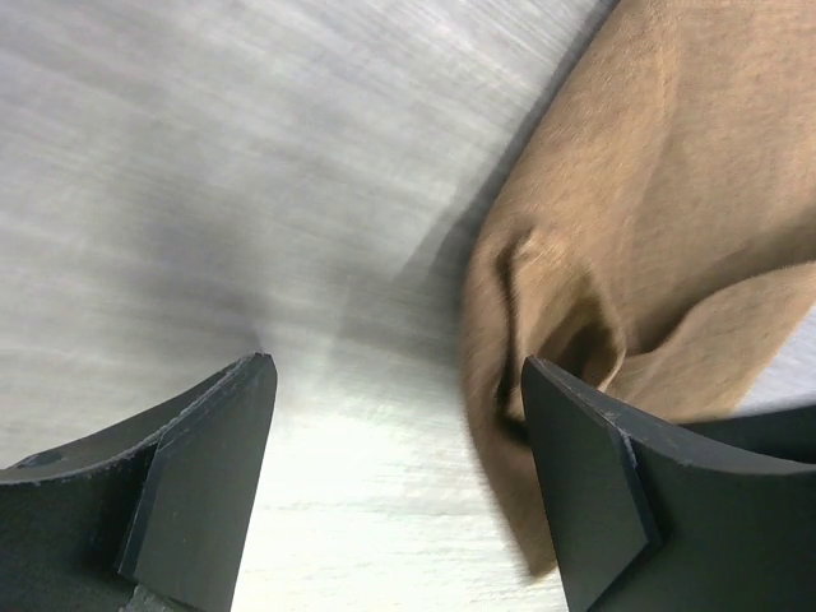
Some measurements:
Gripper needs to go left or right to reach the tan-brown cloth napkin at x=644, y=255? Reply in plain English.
The tan-brown cloth napkin? right.

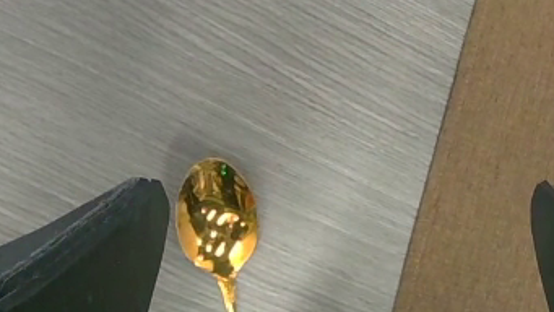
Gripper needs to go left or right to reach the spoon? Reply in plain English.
The spoon? left.

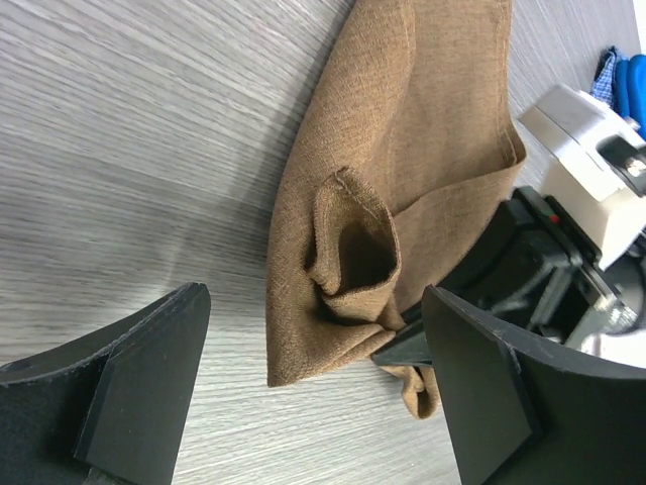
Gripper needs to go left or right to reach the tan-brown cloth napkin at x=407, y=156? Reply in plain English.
The tan-brown cloth napkin? right.

